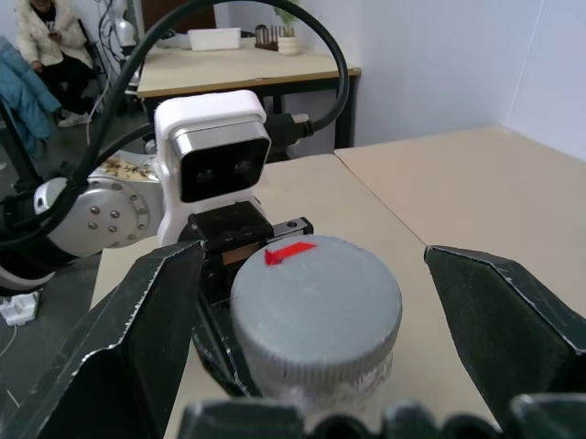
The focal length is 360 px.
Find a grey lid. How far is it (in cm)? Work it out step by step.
Location: (316, 317)
Edges: (232, 310), (401, 310)
Apparent span = 401 - 232 = 169 px
True span ≈ 4.8 cm
Distance from the camera = focal length · true span / apparent span = 360 · 4.8 / 169 = 10.2 cm
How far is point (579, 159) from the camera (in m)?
0.662
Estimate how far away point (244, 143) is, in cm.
15.5
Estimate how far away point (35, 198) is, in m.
0.225
